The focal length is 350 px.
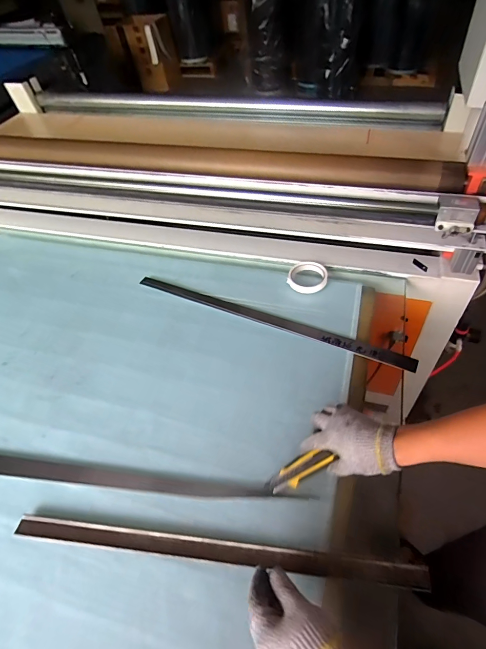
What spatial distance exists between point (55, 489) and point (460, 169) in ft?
3.077

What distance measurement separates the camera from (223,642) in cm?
45.5

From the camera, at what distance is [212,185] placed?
81.7cm

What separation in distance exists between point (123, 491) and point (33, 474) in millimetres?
158

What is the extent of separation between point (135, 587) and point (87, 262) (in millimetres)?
782

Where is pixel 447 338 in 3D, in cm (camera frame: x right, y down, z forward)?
(54.9, 3.5, 88.7)

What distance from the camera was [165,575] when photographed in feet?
1.625

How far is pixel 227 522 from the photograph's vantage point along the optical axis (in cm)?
53.2

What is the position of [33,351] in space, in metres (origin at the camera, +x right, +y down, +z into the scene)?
(-0.438, 0.055, 0.803)

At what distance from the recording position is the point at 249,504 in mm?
534

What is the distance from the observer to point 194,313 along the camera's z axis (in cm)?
80.5

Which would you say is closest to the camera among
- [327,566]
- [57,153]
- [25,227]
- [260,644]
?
[260,644]

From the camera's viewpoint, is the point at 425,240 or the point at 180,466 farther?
the point at 425,240

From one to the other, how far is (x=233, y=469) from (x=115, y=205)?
0.692 metres

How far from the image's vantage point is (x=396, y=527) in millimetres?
1107

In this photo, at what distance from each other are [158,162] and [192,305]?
0.388m

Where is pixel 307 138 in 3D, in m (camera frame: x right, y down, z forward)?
(0.234, -0.658, 1.221)

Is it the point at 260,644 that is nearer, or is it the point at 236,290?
the point at 260,644

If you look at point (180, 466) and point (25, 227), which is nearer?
point (180, 466)

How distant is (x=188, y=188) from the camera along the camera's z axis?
82.9 centimetres

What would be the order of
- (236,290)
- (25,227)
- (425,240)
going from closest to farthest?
(425,240)
(236,290)
(25,227)

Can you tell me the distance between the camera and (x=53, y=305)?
895mm

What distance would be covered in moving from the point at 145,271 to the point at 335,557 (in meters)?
0.758
